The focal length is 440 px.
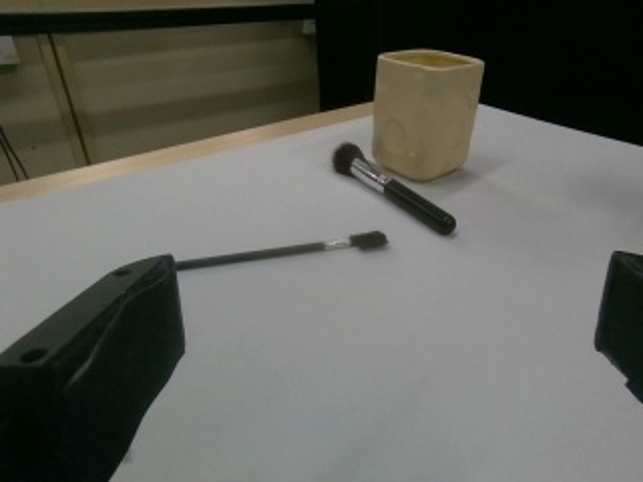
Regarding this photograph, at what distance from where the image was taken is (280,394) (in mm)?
220

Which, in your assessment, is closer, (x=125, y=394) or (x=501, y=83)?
(x=125, y=394)

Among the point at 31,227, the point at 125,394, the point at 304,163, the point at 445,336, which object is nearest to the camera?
the point at 125,394

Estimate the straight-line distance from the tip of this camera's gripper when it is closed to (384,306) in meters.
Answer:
0.168

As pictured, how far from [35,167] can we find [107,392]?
5.106 feet

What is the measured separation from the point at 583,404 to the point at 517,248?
5.62 inches

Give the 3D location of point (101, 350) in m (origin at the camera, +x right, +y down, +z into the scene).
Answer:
(-0.033, 0.016, 0.067)

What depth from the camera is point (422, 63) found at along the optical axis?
1.460 ft

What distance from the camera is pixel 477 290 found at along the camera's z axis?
0.289 metres

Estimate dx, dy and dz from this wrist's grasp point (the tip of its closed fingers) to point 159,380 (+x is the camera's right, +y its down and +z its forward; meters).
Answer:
(-0.046, 0.018, -0.030)

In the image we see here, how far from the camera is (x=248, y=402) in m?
0.216

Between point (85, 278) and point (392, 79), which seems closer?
point (85, 278)

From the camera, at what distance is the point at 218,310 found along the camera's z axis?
273 mm

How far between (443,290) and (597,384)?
10.3 centimetres

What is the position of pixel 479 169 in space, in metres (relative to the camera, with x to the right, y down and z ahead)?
(0.169, -0.076, 0.458)

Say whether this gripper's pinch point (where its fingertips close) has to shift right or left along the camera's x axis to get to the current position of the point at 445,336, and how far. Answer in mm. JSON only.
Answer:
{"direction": "right", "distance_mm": 57}

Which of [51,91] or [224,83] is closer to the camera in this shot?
[51,91]

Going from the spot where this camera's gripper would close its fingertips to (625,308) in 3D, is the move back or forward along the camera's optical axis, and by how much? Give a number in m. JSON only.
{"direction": "back", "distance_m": 0.034}

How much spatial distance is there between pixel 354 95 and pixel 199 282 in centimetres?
126.9

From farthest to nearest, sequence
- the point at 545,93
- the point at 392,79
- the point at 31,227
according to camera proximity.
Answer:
the point at 545,93, the point at 392,79, the point at 31,227

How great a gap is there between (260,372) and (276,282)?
0.250 feet

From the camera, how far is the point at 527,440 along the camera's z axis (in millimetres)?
197

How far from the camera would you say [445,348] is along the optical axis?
0.246 meters

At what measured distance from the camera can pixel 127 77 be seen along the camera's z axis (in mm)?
1432

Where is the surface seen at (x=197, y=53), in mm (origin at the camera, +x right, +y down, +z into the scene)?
(-428, -655, 1541)

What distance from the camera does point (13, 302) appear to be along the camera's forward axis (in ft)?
0.914

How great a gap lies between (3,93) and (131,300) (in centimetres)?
147.8
